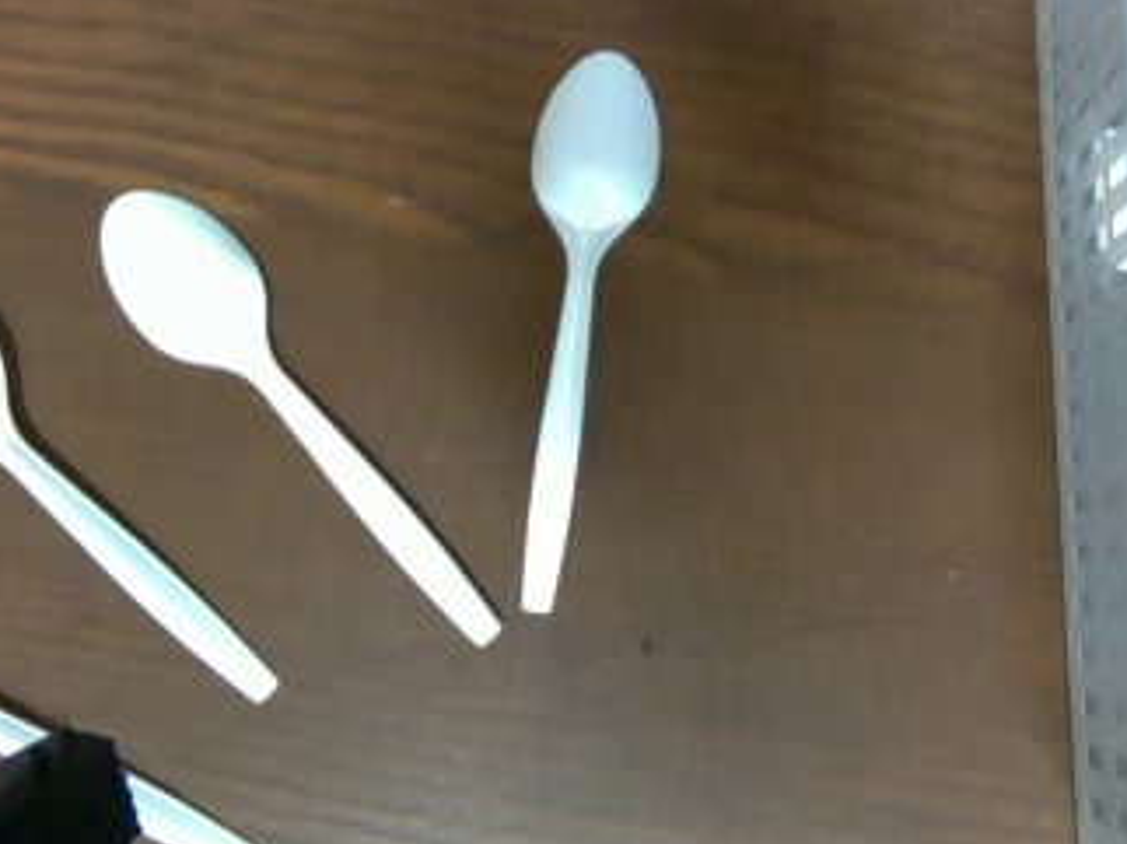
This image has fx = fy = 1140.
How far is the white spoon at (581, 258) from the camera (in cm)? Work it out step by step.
Physical span ≈ 16.8 cm
Edges: (531, 611), (611, 53)
Span in the image = √((611 - 531)² + (611 - 53)²) = 564 px
Distance from the camera = focal length · physical span / span in the image = 1140 · 16.8 / 564 = 34.0 cm
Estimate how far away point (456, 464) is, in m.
0.322
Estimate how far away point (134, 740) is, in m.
0.304
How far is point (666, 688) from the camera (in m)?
0.314
